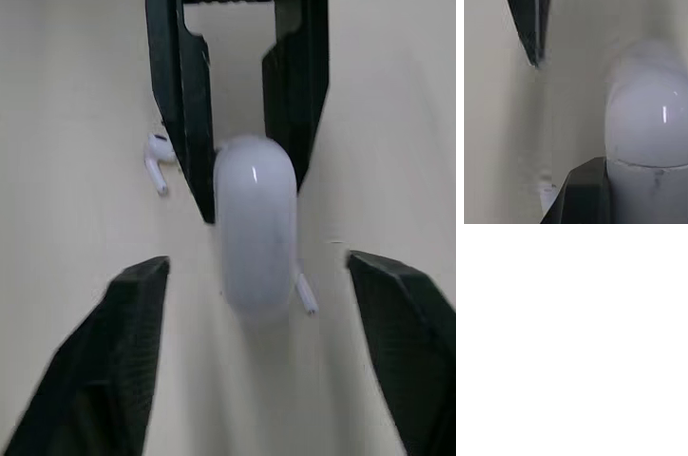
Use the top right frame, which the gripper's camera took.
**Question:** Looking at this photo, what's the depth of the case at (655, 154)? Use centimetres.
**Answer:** 7.1 cm

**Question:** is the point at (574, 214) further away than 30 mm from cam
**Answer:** yes

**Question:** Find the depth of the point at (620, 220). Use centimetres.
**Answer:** 7.6 cm

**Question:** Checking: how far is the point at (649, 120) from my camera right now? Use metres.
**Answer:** 0.073 m

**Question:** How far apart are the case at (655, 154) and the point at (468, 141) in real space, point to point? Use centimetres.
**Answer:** 13.5 cm

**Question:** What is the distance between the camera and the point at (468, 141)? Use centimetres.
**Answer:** 19.1 cm

